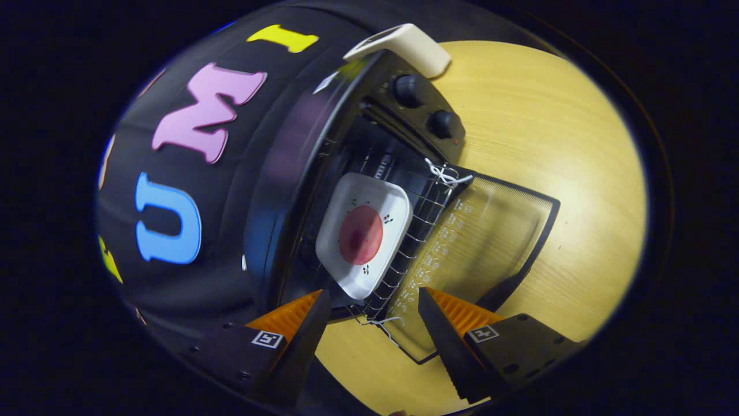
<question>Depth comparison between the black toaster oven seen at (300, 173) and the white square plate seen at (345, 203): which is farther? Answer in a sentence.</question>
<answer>Of the black toaster oven seen at (300, 173) and the white square plate seen at (345, 203), the one sitting further away is the white square plate.</answer>
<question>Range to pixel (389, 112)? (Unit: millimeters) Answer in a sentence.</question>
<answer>The picture puts pixel (389, 112) at a depth of 127 millimetres.</answer>
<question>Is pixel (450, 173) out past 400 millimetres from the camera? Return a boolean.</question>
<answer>false</answer>
